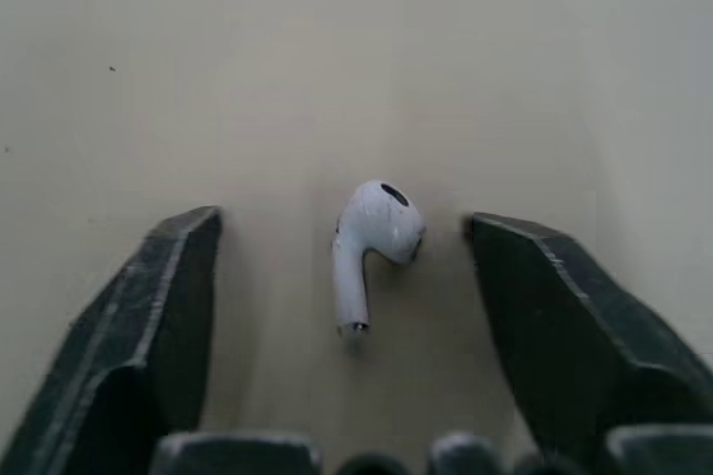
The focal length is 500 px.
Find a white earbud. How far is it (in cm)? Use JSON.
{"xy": [377, 217], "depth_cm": 9.3}
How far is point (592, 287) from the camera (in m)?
0.067
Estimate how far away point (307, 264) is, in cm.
10.3
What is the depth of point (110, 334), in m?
0.062
